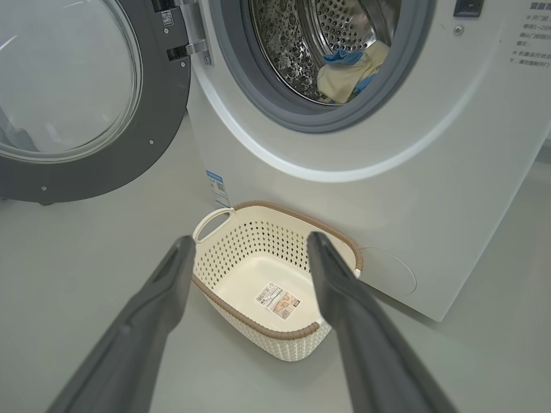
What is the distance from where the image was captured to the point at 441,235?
1.250 ft

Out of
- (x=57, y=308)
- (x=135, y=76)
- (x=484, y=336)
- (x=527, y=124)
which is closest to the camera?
(x=527, y=124)

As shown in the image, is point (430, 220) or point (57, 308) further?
point (57, 308)

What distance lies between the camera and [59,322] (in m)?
0.566

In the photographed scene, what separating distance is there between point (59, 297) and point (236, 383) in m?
0.478

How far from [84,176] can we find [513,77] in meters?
0.592

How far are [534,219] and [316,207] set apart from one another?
1.775 feet

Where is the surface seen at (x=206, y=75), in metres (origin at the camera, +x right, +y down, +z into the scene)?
(-0.131, -0.250, 0.527)

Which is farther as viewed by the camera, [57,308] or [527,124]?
[57,308]

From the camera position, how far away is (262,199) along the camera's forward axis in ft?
2.047

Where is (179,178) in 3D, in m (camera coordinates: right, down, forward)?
(-0.337, -0.100, 0.969)

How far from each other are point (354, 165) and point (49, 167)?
492 mm

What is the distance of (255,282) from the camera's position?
60.1 centimetres

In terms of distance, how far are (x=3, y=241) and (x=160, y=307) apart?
3.602 ft

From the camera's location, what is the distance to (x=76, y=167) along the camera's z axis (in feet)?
1.510

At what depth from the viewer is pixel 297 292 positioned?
0.573 metres

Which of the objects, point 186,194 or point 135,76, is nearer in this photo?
point 135,76

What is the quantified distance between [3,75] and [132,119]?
178mm

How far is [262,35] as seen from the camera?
492 mm

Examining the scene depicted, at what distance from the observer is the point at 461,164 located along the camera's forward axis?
316 mm

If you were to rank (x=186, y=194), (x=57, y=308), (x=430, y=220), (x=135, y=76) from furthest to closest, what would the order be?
(x=186, y=194), (x=57, y=308), (x=135, y=76), (x=430, y=220)

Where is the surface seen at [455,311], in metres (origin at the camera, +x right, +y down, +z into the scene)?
(0.318, 0.186, 0.525)

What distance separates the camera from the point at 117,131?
0.464 m
